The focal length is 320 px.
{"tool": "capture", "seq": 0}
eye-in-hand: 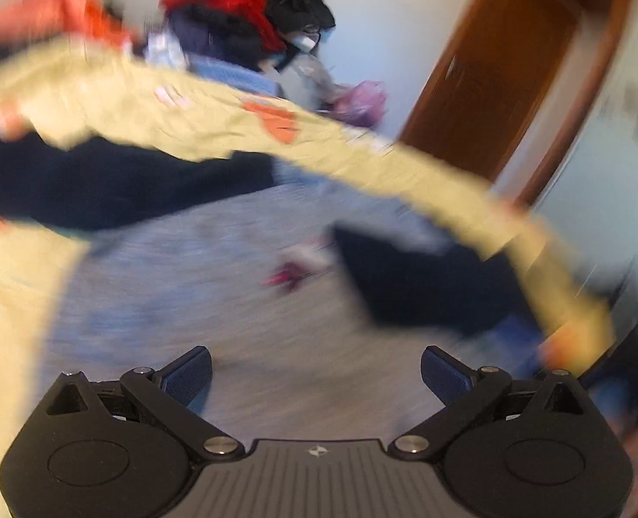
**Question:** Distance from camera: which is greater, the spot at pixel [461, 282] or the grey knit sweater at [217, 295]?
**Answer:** the spot at pixel [461, 282]

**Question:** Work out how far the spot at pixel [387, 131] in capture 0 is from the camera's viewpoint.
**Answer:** roughly 2212 mm

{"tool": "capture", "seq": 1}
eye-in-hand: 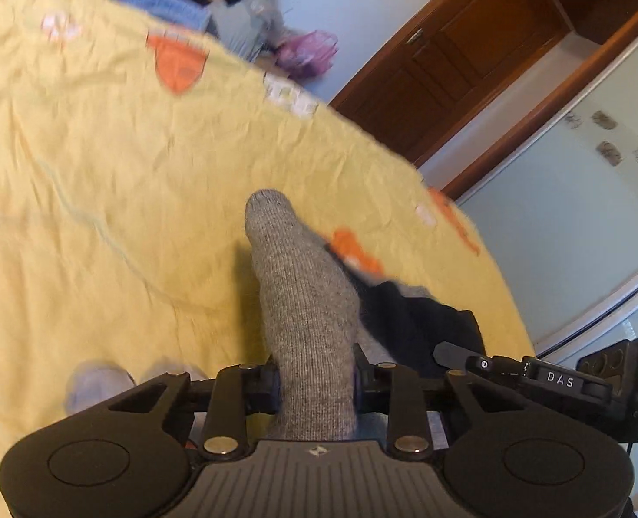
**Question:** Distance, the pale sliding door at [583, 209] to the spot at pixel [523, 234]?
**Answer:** roughly 265 mm

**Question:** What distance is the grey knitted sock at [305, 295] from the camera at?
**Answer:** roughly 142 mm

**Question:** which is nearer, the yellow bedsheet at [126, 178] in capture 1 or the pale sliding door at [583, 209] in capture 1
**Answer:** the yellow bedsheet

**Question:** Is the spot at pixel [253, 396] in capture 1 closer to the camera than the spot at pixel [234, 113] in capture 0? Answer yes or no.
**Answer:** yes

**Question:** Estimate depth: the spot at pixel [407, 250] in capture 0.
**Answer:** roughly 316 mm

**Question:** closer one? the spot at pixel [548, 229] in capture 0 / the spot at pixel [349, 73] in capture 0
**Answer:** the spot at pixel [548, 229] in capture 0

